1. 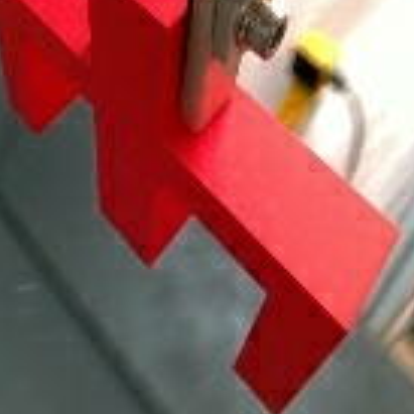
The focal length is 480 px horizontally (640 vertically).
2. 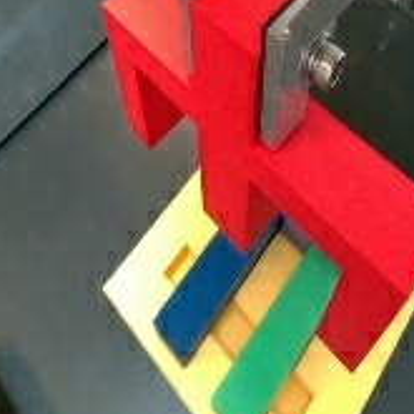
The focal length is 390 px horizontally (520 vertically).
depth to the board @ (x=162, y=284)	0.386 m
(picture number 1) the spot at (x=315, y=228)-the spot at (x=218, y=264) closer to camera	the spot at (x=315, y=228)
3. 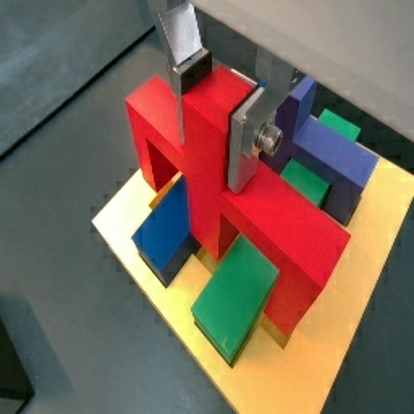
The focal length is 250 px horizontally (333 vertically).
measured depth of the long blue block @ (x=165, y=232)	0.212 m
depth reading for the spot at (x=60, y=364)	0.254 m
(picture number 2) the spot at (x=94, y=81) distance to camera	0.537 m
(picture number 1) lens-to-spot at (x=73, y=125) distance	0.603 m
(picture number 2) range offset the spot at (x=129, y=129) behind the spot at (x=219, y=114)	0.358 m
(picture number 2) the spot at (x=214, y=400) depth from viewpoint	0.325 m
